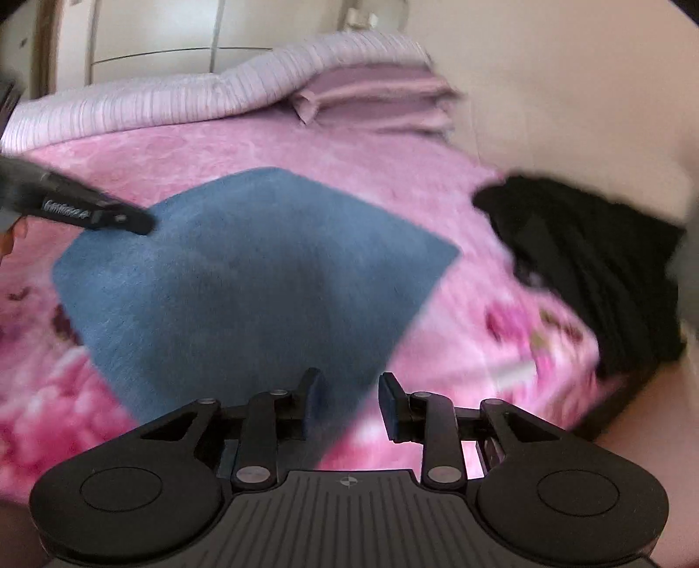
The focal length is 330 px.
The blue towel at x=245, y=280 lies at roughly 200mm from the camera.
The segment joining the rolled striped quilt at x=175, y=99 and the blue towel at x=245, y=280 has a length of 727mm.
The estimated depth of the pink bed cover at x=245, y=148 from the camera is 550mm.
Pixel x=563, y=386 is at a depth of 261mm.
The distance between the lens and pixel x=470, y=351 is 240mm.
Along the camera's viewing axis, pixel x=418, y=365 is 222mm out.
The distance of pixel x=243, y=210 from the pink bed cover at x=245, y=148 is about 395mm.
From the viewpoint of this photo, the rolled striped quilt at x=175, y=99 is 606mm away.
